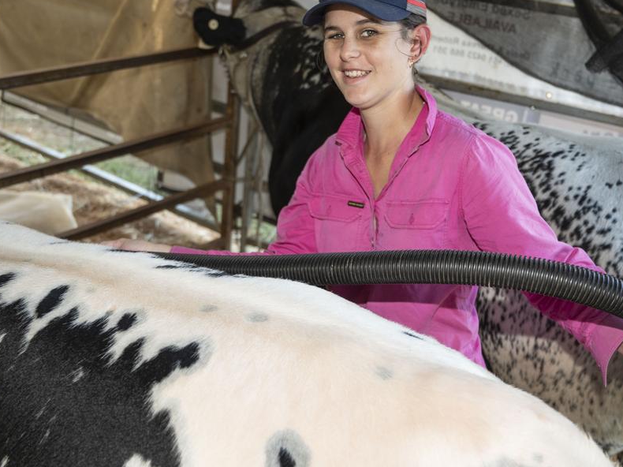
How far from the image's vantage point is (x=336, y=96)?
3153 mm

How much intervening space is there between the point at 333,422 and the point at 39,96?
4.14 meters

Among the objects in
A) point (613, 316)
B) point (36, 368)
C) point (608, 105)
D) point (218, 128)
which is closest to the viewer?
point (36, 368)

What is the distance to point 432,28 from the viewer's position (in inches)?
133

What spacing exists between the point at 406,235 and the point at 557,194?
0.85 m

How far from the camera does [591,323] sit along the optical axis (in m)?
1.30

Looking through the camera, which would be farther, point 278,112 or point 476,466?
point 278,112

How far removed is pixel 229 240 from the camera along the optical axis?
434 cm

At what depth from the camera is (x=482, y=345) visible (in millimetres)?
2321

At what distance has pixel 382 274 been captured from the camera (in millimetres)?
1239

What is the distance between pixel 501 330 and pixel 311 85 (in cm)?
162

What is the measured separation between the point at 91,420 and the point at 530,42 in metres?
2.72

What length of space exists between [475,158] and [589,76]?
183cm

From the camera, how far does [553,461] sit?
2.41ft

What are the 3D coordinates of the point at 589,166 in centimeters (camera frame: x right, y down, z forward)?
(88, -21, 217)

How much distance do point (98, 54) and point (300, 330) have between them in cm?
362

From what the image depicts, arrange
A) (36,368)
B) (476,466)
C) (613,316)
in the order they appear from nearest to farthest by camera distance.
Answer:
(476,466)
(36,368)
(613,316)

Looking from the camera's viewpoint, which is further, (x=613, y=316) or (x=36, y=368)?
(x=613, y=316)

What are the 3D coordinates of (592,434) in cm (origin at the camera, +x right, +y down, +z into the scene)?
(85, 61, 207)

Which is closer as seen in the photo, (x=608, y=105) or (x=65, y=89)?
(x=608, y=105)

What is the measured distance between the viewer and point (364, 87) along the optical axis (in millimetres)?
1510

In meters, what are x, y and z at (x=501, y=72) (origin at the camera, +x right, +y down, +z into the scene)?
(0.89, -0.75, 3.26)

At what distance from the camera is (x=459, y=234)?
1548 mm
